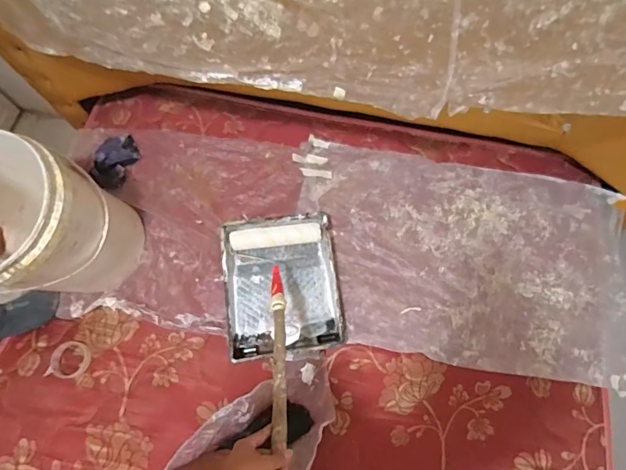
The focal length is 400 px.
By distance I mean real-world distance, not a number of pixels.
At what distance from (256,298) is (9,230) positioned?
0.619 m

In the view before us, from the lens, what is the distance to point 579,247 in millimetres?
1039

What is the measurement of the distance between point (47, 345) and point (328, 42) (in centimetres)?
98.4

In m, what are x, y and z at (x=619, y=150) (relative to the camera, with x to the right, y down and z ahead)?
(0.767, -0.211, 0.933)

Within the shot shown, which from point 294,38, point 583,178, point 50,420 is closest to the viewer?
point 294,38

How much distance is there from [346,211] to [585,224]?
67.2cm

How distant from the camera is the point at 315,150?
1.164m

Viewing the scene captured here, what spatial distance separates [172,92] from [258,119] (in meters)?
0.282

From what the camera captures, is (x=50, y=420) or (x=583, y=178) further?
(x=583, y=178)

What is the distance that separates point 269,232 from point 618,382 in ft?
3.166

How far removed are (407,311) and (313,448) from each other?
1.297 ft

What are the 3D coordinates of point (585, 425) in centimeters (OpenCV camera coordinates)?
(65.7, 46.0, 90.8)

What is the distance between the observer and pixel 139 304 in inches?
40.68

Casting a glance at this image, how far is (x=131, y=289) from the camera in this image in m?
1.051

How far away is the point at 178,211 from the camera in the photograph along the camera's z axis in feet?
3.656

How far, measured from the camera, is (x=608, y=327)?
954mm

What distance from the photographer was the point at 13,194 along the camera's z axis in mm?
1012

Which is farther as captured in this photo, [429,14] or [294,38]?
[294,38]

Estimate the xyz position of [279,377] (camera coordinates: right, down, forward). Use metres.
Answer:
(-0.056, 0.250, 0.711)

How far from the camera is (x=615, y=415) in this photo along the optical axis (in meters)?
1.164

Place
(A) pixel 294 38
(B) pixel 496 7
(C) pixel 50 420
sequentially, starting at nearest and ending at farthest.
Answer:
(B) pixel 496 7
(A) pixel 294 38
(C) pixel 50 420

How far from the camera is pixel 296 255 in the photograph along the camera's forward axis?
3.623 feet
